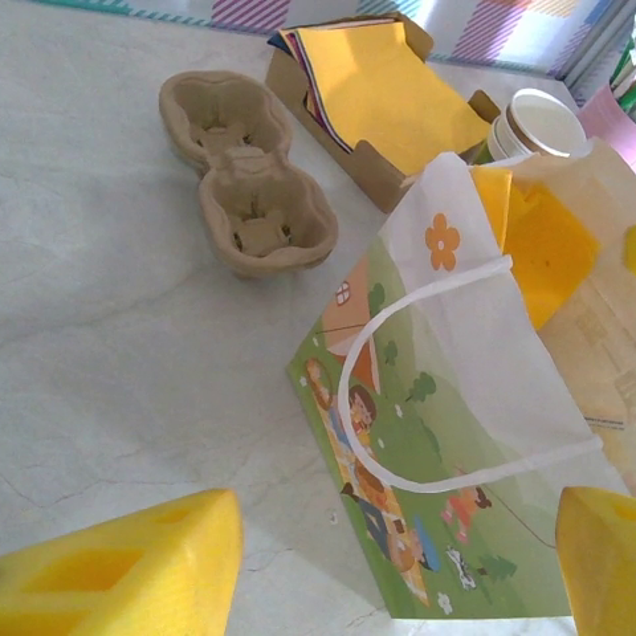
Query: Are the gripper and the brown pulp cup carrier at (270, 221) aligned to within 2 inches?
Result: No
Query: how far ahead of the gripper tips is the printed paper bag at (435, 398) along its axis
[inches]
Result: 5.8 inches
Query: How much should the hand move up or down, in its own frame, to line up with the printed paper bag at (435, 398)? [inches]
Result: 3.0 inches down
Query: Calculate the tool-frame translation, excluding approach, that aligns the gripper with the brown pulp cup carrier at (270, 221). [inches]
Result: 4.4 inches left, 2.2 inches down
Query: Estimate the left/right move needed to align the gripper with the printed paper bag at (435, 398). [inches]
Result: 0.8 inches right
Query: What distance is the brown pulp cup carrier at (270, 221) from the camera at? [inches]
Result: 18.7 inches
